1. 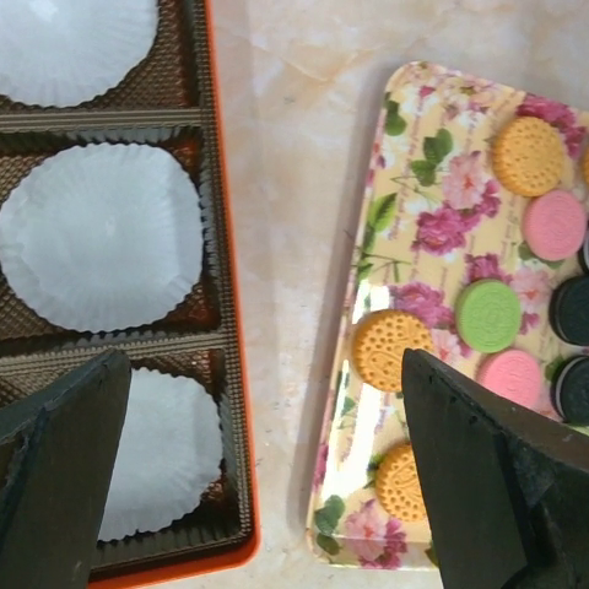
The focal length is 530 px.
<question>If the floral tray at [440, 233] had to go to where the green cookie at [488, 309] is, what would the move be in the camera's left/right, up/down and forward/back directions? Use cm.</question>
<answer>3 to the right / 5 down / 0 forward</answer>
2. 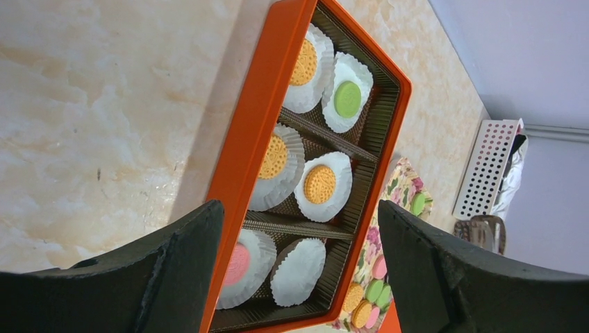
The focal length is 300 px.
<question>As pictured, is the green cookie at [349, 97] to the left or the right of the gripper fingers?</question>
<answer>right</answer>
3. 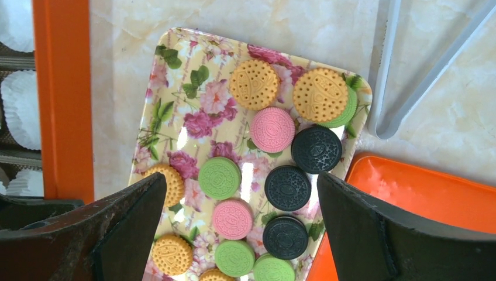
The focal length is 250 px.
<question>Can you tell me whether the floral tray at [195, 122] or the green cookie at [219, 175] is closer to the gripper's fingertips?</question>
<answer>green cookie</answer>
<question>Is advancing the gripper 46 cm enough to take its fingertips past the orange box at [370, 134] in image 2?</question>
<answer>Yes</answer>
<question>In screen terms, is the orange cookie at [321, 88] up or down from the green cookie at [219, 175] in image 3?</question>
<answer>up</answer>
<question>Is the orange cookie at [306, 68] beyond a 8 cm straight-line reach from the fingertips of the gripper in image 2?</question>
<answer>Yes</answer>
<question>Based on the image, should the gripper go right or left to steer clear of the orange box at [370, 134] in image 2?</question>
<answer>left</answer>
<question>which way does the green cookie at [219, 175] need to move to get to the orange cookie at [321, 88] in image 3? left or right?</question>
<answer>right</answer>
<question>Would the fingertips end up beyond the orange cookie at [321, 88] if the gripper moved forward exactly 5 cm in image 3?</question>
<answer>No</answer>
